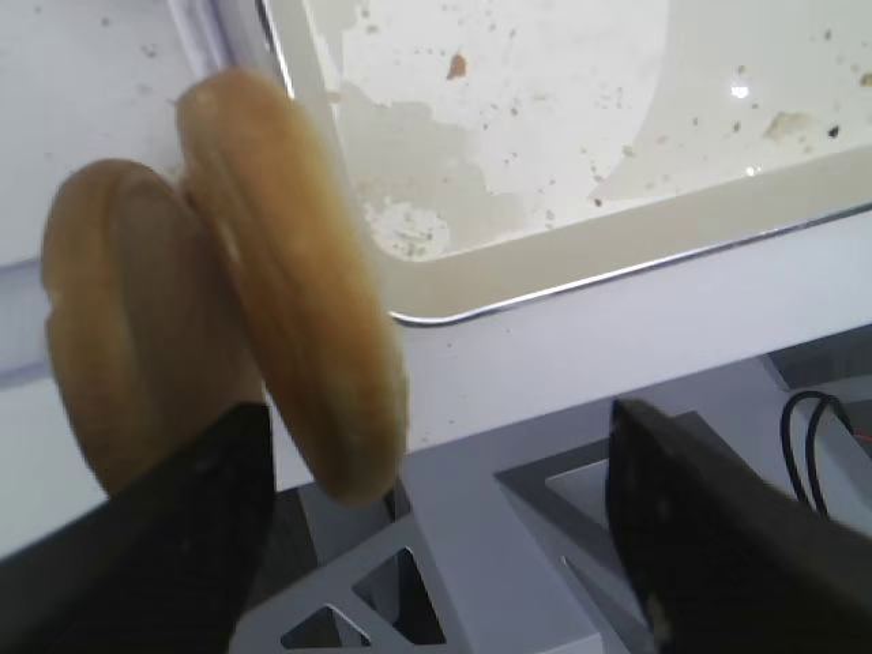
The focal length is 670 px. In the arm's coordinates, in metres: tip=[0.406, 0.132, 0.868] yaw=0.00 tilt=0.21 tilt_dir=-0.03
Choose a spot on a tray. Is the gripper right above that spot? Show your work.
Tray: pixel (601, 259)
Where the gripper would land: (379, 291)
Error right in the picture ≈ 0.066 m
Error up in the picture ≈ 0.007 m
Picture right, in the arm's axes = (cos(yaw), sin(yaw)) = (cos(0.00), sin(0.00)) = (1.000, 0.000)
Picture up, in the arm's axes = (-sin(yaw), cos(yaw)) = (0.000, 1.000)
Move = error right · picture right + error up · picture up = 0.066 · (1.000, 0.000) + 0.007 · (0.000, 1.000) = (0.066, 0.007) m
Goal = tip + move = (0.406, 0.132) + (0.066, 0.007) = (0.472, 0.139) m
Length of the move = √(0.066² + 0.007²) = 0.066 m
Lined up (within 0.02 m)? 0.066 ≥ 0.02, so no
